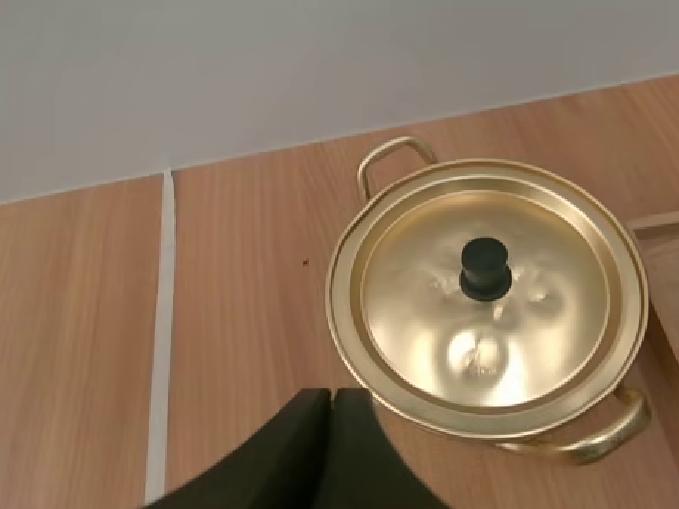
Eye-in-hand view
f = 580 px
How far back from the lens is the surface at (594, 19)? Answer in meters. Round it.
0.41 m.
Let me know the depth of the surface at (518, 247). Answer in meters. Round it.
0.31 m.
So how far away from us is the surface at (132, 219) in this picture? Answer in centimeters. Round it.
48 cm.
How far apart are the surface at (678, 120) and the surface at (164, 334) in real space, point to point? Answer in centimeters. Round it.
42 cm.
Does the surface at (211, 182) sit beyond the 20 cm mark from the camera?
Yep.
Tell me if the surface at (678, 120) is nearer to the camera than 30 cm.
Nope.
